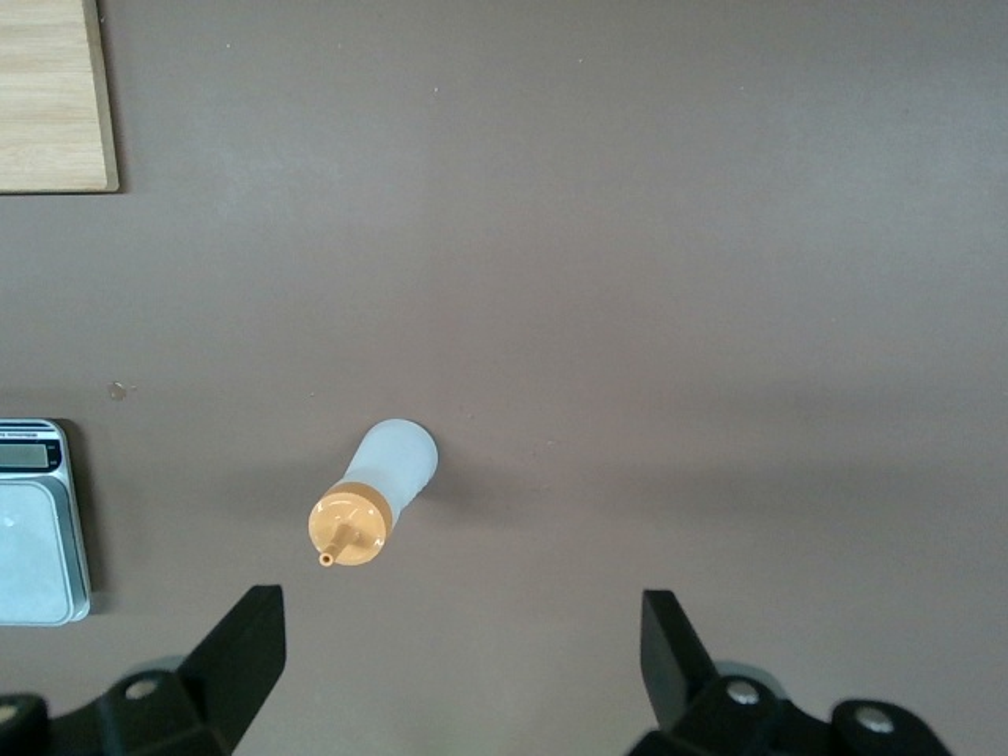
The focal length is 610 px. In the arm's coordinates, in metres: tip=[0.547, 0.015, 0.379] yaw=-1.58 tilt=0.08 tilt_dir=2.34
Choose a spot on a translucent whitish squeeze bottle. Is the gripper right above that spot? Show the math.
Translucent whitish squeeze bottle: at (352, 520)
Going straight down, the gripper lands at: (516, 373)
Error right in the picture ~ -0.103 m
Error up in the picture ~ -0.071 m
Picture right, in the arm's axes = (cos(yaw), sin(yaw)) = (cos(-1.58), sin(-1.58)) = (-0.009, -1.000)
Picture up, in the arm's axes = (-sin(yaw), cos(yaw)) = (1.000, -0.009)
Move = error right * picture right + error up * picture up = -0.103 * (-0.009, -1.000) + (-0.071) * (1.000, -0.009) = (-0.070, 0.104) m
Goal = tip + move = (0.547, 0.015) + (-0.070, 0.104) = (0.477, 0.119) m
Distance to move = sqrt((-0.070)**2 + 0.104**2) = 0.125 m
Lined up (within 0.02 m)? 0.125 >= 0.02, so no
